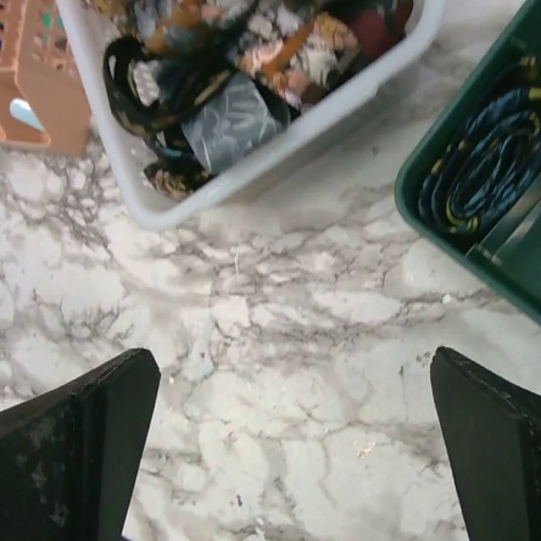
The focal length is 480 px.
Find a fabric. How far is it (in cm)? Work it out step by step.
Position in the image: (494, 157)
Endpoints: (464, 124), (536, 176)
Apparent size = √((536 − 464)² + (176 − 124)²) = 89 px
Physical size ≈ 5.5 cm
Depth = focal length × physical size / apparent size = 480 × 5.5 / 89 = 29.7 cm
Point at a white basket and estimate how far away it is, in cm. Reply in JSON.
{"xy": [332, 118], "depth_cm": 29.4}
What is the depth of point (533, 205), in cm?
33.4
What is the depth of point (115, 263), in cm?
51.6
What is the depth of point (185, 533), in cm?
45.9
